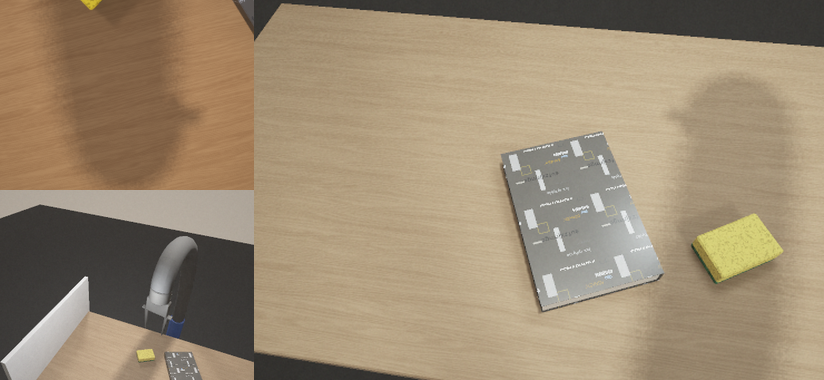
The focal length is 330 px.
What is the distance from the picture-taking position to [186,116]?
1.498ft

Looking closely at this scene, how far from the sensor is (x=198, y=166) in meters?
0.482

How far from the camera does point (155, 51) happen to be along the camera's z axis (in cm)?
42.8

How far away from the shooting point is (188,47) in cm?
42.6

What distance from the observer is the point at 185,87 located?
0.443 meters

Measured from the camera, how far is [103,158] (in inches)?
18.96

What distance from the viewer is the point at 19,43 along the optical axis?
43.0 centimetres

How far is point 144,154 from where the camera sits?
0.478 metres
